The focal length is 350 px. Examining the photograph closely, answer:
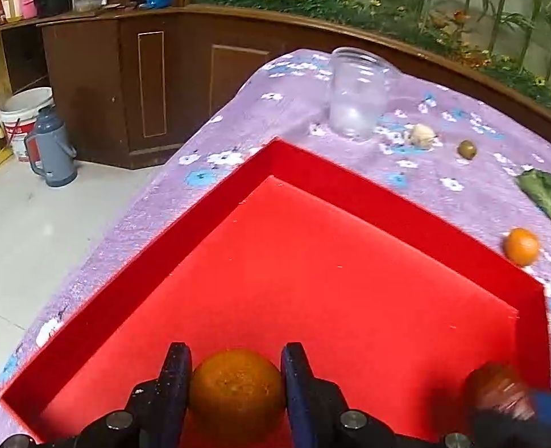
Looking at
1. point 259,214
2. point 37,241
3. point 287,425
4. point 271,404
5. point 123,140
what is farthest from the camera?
point 123,140

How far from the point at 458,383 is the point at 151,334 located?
0.568 ft

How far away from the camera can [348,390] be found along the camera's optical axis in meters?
0.159

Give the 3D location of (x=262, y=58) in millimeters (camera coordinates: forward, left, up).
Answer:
(1221, 33, 625)

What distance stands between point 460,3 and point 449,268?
129.4cm

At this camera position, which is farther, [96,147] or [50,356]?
[96,147]

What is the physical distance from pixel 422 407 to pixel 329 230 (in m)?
0.131

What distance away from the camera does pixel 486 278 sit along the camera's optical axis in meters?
0.223

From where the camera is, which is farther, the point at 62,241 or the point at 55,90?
the point at 55,90

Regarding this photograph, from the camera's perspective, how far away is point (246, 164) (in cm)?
22.1

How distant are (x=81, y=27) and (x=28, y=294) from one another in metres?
1.031

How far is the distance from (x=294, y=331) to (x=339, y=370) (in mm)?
32

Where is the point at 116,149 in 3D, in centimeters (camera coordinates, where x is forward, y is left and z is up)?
(143.4, 70.0, 34.7)

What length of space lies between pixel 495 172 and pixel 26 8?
1722 mm

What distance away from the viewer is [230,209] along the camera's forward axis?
0.225m

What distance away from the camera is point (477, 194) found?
33.7 centimetres

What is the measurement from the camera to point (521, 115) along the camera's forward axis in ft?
3.557

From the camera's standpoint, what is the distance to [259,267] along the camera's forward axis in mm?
206

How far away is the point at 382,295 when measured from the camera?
0.687ft

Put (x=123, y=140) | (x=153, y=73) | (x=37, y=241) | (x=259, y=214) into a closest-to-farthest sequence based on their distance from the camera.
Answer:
1. (x=259, y=214)
2. (x=37, y=241)
3. (x=153, y=73)
4. (x=123, y=140)

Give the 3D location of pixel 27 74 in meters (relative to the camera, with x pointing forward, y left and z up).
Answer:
(1.424, 1.306, 0.868)

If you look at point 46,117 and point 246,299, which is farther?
point 46,117

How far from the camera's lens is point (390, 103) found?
0.475 metres
